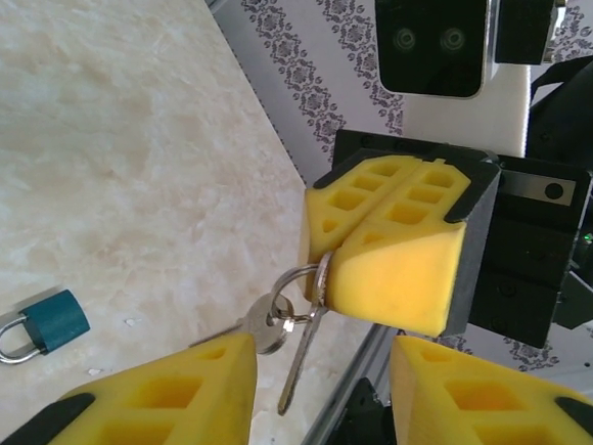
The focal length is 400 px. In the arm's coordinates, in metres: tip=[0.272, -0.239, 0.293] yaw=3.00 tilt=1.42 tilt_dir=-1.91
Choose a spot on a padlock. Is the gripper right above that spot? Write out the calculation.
Padlock: pixel (46, 324)
Spot straight below the gripper: left of the image
Offset right in the image ≈ 0.007 m
Offset up in the image ≈ 0.114 m
Image right, in the arm's axes = (cos(yaw), sin(yaw)) = (cos(3.00), sin(3.00)) = (-0.990, 0.141)
Image up, in the arm's axes = (-sin(yaw), cos(yaw)) = (-0.141, -0.990)
Move = offset right × image right + offset up × image up = 0.007 × (-0.990, 0.141) + 0.114 × (-0.141, -0.990) = (-0.023, -0.112) m
Target = tip + move = (0.272, -0.239) + (-0.023, -0.112) = (0.249, -0.351) m
Distance to move = √((-0.023)² + (-0.112)²) = 0.114 m
Lined up (within 0.02 m)? 0.114 ≥ 0.02, so no
